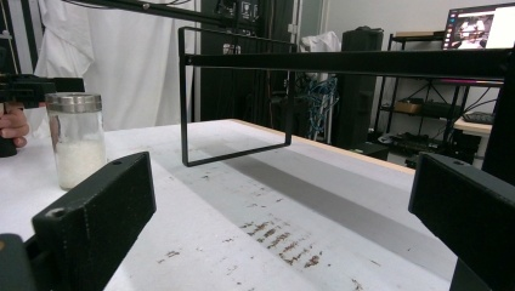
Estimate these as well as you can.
the shiny metal lid breadth	19 mm
